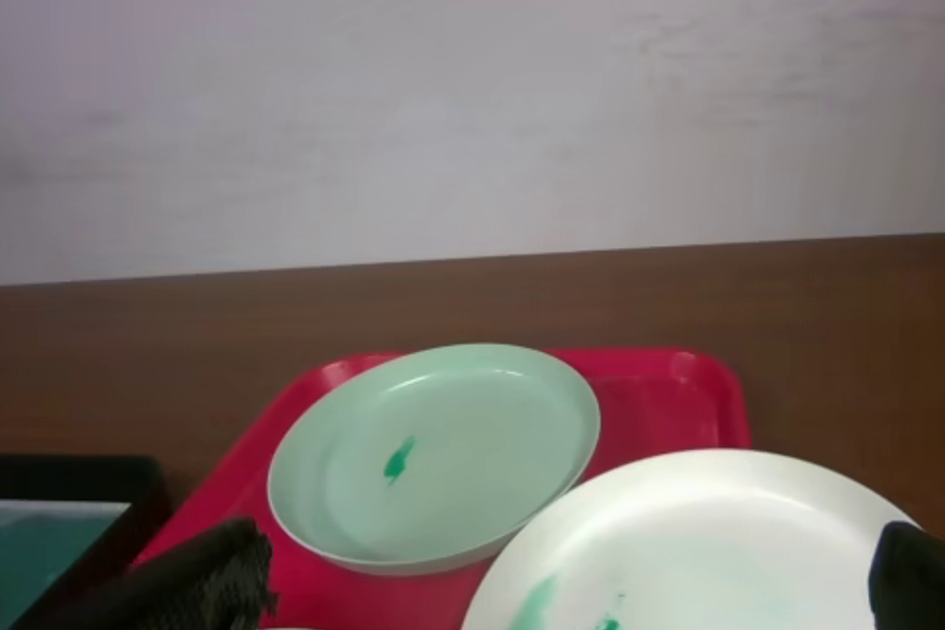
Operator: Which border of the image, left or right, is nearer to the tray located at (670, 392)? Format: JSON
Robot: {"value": "right"}
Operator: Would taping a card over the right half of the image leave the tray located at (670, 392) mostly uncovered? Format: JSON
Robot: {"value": "no"}
